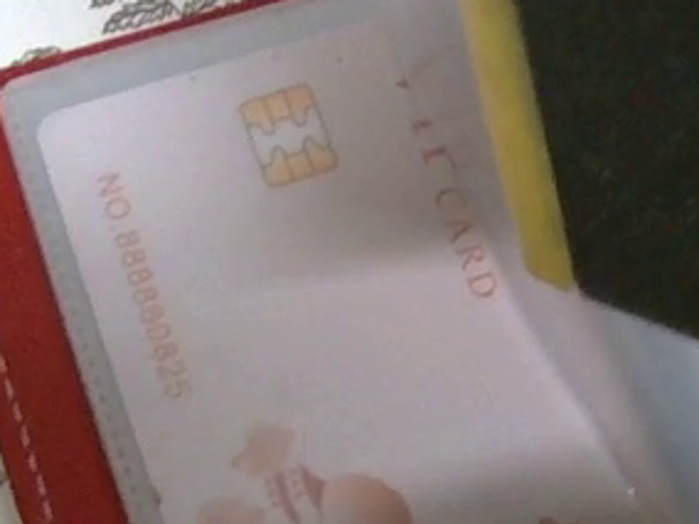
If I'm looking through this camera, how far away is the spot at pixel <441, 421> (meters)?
0.110 m.
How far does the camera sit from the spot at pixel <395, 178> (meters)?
0.117 m.
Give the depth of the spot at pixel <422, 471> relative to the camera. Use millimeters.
109 mm.
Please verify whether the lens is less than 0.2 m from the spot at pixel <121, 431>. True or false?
True.
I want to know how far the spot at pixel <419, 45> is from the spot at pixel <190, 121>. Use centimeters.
3.0 cm.
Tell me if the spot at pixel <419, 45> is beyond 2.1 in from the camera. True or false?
True.
